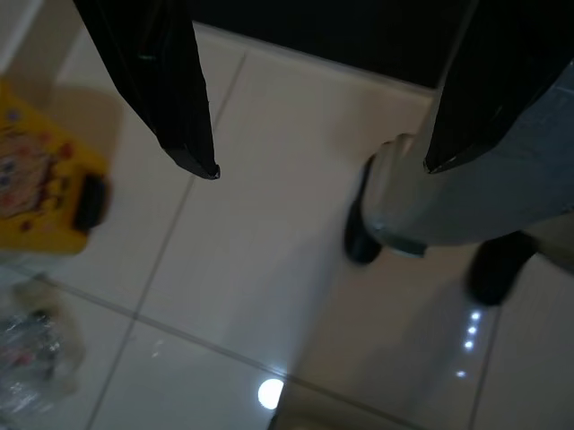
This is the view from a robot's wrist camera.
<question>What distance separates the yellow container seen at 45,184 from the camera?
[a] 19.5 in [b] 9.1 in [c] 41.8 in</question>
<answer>a</answer>
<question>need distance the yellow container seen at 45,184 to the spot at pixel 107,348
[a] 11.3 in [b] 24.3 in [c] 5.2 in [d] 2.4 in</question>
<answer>a</answer>
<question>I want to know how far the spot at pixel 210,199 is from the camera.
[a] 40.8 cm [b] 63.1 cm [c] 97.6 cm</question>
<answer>b</answer>
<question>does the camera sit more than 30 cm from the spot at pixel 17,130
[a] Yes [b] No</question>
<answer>a</answer>
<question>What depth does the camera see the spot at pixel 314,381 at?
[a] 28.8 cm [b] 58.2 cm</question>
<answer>b</answer>
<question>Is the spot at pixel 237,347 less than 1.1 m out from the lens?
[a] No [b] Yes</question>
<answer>b</answer>
